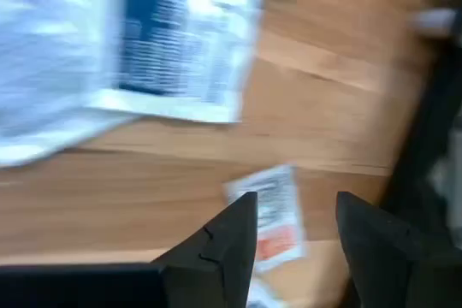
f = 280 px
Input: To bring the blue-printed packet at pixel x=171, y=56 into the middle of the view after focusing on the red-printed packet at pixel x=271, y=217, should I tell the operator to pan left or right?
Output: left
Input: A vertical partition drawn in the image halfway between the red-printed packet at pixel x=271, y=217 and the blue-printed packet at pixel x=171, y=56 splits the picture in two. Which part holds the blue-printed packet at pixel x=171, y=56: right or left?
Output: left
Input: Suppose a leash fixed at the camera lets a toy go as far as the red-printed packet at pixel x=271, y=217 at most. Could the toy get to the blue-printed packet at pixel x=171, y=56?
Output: yes
